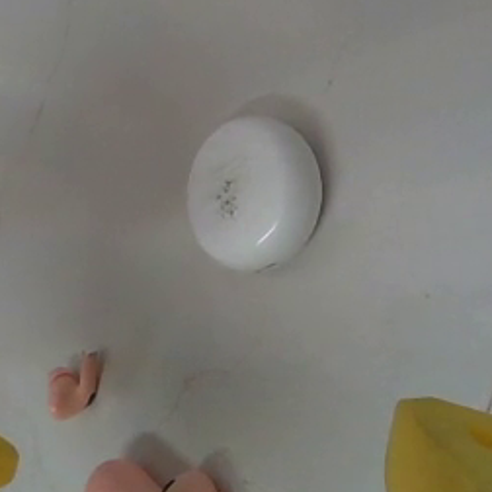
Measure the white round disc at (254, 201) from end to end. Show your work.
Real size ≈ 4.8 cm
Edges: (254, 116), (254, 270)
Apparent size = 270 - 116 = 154 px
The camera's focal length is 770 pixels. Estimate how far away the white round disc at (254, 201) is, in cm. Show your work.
Distance = focal length × real size / apparent size = 770 × 4.8 / 154 = 24.0 cm
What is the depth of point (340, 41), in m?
0.240
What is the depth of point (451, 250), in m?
0.201
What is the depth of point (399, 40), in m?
0.223
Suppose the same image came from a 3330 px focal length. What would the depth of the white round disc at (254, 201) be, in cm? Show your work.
Distance = focal length × real size / apparent size = 3330 × 4.8 / 154 = 103.8 cm
